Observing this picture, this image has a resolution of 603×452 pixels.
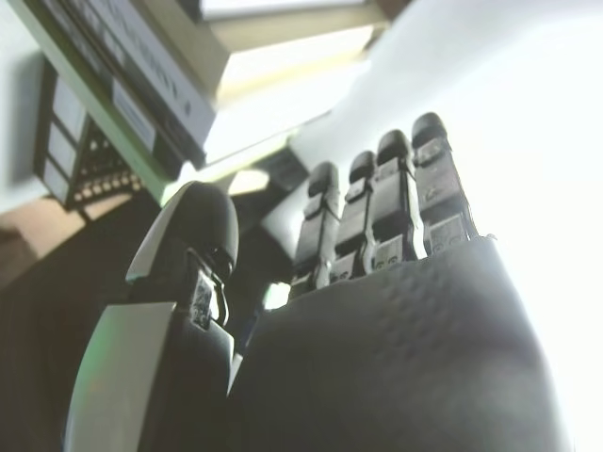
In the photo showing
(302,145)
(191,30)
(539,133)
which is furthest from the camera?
(302,145)

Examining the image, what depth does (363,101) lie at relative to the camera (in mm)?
421

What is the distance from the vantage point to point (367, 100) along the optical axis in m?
0.416

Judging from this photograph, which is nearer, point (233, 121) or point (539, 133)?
point (233, 121)

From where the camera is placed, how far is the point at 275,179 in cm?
49.1

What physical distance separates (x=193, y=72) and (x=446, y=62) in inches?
11.52

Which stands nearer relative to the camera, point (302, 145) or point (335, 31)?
point (335, 31)

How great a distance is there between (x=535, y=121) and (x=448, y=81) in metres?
0.103

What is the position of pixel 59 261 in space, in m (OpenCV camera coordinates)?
(-0.632, 0.051, 0.738)

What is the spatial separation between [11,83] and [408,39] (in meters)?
0.451

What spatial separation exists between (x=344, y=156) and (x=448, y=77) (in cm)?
18.3

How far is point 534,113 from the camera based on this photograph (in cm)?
32.6

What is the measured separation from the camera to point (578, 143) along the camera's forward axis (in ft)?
1.051

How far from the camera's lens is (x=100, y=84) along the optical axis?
232 millimetres

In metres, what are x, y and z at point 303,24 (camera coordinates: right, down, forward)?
(-0.011, -0.127, 0.182)

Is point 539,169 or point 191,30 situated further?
point 539,169

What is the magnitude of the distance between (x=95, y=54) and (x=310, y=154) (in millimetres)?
337

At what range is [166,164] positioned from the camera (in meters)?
0.232

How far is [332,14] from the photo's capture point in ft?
0.660

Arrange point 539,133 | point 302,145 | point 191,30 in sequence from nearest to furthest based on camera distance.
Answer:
point 191,30 → point 539,133 → point 302,145

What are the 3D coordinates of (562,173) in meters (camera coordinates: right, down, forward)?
(0.270, -0.075, 0.344)

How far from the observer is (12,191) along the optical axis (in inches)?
19.30
